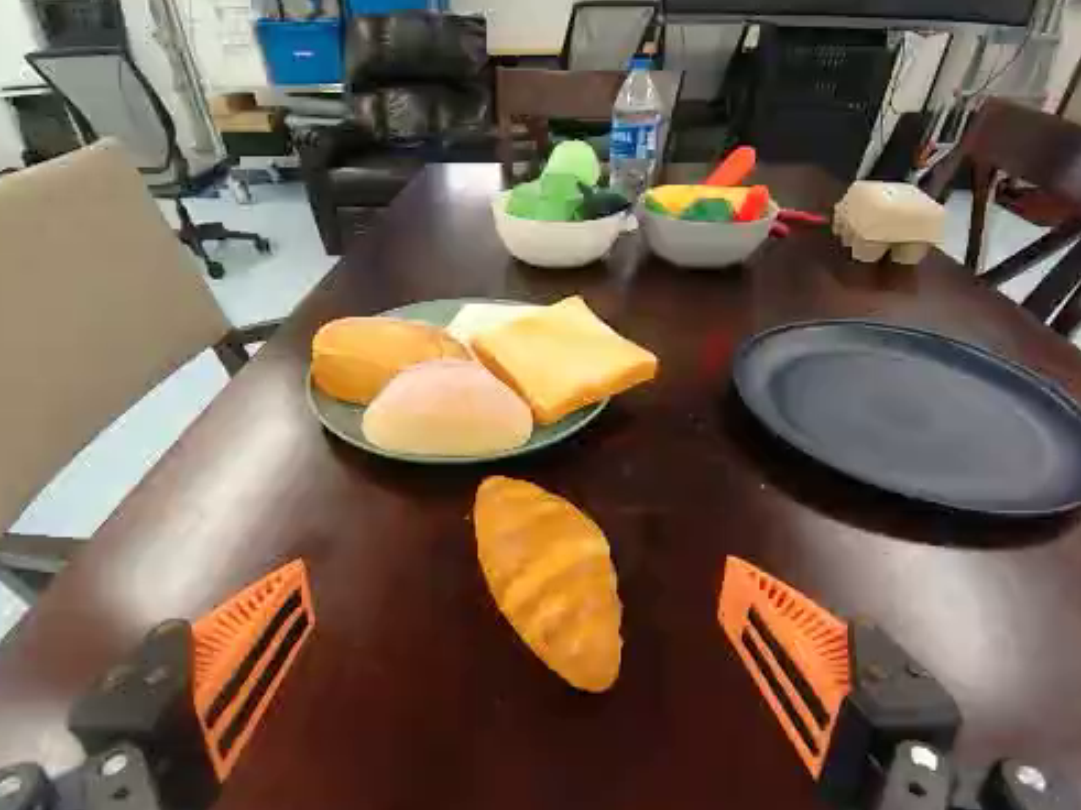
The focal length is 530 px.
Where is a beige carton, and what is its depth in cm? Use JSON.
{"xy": [890, 221], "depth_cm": 62.2}
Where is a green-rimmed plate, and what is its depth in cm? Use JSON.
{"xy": [340, 419], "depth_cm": 39.9}
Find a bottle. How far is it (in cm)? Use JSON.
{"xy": [637, 128], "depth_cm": 67.6}
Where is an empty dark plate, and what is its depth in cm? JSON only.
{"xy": [925, 419], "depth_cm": 40.7}
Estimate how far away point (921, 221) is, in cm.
61.3
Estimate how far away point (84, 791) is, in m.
0.098
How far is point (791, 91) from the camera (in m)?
2.688
